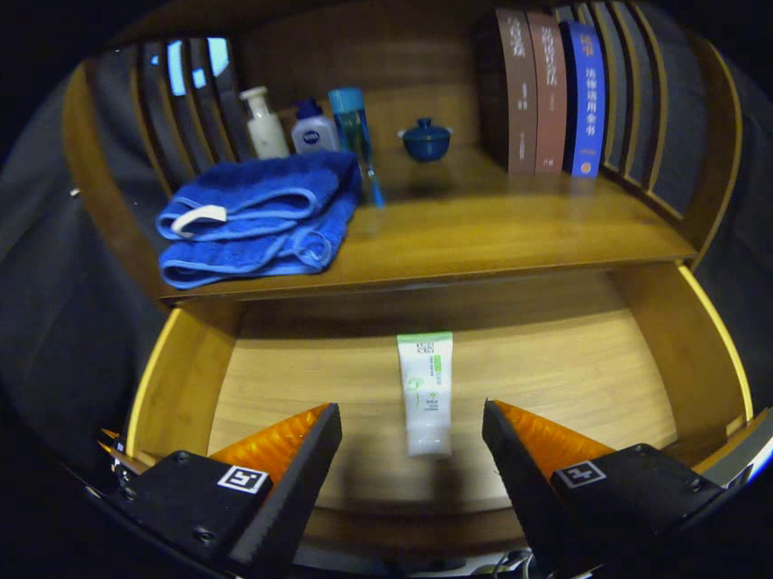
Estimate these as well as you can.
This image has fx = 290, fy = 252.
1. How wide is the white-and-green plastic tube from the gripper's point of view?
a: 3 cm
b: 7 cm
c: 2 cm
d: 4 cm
d
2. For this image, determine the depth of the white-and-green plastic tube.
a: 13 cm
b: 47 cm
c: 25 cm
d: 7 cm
c
